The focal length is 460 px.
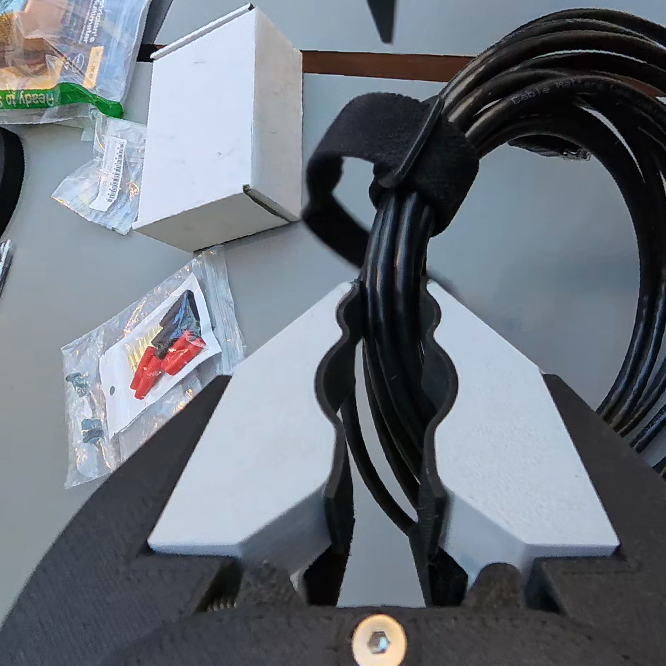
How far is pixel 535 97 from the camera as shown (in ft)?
0.435

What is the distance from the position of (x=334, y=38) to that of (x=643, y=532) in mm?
408

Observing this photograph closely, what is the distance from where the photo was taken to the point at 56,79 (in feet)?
1.658

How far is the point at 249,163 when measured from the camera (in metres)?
0.309

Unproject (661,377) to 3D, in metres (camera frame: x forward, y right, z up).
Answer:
(0.181, 0.146, -0.019)

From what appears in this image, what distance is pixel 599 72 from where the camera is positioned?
13.8cm

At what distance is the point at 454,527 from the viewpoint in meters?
0.069

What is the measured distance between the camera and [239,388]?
0.314 feet

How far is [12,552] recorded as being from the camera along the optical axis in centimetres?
43.6

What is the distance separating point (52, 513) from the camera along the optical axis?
0.418 metres

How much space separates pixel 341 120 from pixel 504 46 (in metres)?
0.056

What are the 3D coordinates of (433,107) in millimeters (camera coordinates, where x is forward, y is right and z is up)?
(119, 28, 61)

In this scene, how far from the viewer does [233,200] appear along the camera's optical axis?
0.315m

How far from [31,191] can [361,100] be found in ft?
1.827

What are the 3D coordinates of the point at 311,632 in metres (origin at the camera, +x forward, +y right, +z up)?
(0.052, -0.002, -0.034)
